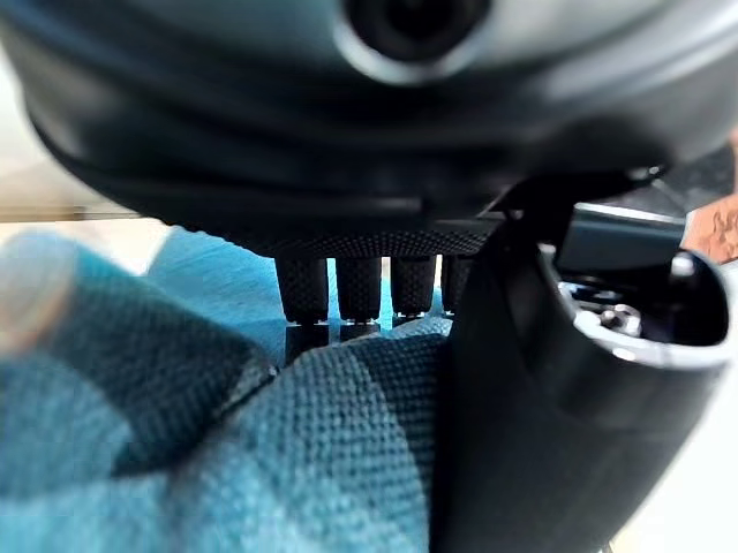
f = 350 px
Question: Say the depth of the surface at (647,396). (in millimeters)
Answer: 52 mm from the camera.

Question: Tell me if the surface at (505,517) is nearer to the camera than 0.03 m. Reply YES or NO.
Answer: NO

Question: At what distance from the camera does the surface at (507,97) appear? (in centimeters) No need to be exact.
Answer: Somewhere near 5 cm.

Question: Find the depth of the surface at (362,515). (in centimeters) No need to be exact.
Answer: Around 6 cm.

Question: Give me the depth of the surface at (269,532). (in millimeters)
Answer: Close to 57 mm.

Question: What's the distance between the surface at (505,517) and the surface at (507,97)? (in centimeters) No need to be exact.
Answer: Estimated: 7 cm.

